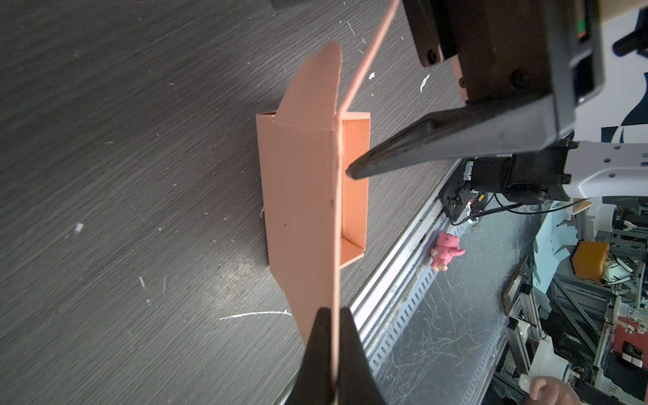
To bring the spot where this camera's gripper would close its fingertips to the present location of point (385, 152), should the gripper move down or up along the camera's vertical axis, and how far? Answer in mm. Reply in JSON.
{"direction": "up", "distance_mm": 68}

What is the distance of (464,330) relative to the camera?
50.8 cm

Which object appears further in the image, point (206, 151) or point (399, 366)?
point (399, 366)

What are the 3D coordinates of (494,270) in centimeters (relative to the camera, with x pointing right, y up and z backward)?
(40.0, -18.0, -56.1)

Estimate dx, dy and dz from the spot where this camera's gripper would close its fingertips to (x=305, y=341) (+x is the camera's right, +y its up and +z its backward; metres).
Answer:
(-0.016, -0.038, -0.052)

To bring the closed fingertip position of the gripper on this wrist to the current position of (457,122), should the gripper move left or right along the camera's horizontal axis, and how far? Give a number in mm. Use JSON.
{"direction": "right", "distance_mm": 51}

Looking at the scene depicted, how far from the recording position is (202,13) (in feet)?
0.631

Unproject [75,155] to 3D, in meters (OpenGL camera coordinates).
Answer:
(-0.182, 0.025, -0.160)

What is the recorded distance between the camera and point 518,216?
606 mm

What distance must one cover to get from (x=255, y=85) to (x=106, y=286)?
200 mm

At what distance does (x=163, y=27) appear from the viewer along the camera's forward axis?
0.589 feet

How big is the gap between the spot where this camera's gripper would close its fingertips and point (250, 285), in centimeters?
17.2

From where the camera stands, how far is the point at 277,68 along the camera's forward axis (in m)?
0.231

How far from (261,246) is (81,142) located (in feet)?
0.513

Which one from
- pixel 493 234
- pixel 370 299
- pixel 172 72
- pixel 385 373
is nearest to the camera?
pixel 172 72

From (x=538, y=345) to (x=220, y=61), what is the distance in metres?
1.000

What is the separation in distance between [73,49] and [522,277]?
932 millimetres

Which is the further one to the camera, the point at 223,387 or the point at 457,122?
the point at 223,387

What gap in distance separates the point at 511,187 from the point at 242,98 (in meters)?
0.414

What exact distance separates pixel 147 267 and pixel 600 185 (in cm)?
50.8

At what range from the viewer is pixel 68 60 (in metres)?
0.154

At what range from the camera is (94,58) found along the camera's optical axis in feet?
0.527

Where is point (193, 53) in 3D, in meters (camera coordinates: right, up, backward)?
(-0.118, 0.111, -0.192)

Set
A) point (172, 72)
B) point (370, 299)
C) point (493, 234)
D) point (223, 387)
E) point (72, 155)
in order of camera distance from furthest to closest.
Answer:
point (493, 234), point (370, 299), point (223, 387), point (172, 72), point (72, 155)

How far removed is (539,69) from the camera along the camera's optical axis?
8.2 cm

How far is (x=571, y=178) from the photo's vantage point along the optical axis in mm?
300
